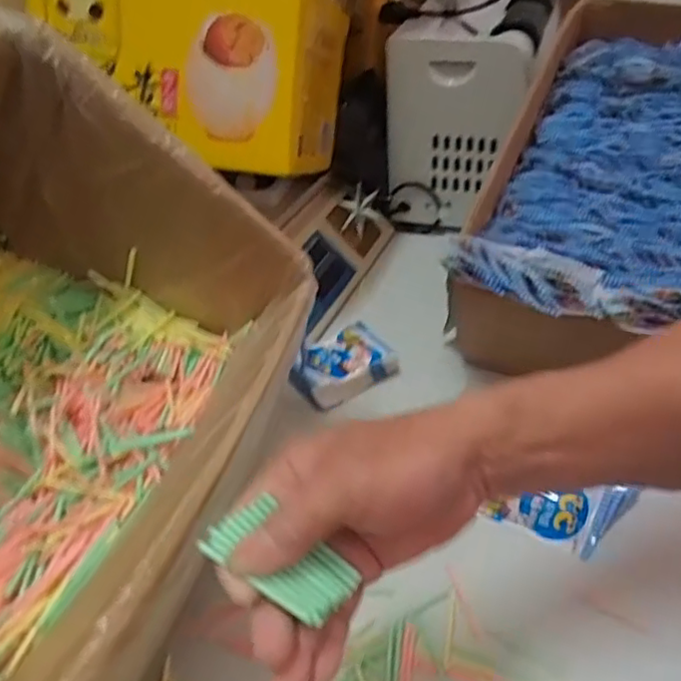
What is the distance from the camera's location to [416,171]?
2.929 feet

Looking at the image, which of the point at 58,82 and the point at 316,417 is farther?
the point at 316,417

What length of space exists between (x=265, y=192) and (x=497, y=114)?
319 millimetres

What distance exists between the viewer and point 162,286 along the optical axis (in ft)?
1.802

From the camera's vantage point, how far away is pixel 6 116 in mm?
455

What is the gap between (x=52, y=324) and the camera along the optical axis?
20.11 inches

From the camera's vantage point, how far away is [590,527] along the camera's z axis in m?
0.499

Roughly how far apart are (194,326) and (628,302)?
0.363 metres

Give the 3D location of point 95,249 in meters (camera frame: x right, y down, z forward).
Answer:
(-0.208, -0.077, 0.536)

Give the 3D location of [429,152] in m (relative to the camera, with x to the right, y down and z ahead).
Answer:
(0.122, -0.259, 0.873)

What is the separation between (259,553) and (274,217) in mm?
610

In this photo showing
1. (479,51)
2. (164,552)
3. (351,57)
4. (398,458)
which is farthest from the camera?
(351,57)

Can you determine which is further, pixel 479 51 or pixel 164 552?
pixel 479 51

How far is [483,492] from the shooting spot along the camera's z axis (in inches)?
11.94

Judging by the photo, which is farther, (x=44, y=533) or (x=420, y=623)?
(x=420, y=623)

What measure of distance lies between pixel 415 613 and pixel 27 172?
446 mm

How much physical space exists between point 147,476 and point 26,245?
25.4 cm

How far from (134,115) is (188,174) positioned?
2.14 inches

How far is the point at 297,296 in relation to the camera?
0.471 m

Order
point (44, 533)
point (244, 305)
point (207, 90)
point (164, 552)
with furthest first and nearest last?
point (207, 90) → point (244, 305) → point (44, 533) → point (164, 552)

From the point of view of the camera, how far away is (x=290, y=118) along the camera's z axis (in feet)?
2.048

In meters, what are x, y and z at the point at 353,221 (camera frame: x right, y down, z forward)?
(0.017, -0.159, 0.850)

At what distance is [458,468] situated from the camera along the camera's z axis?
0.926 ft
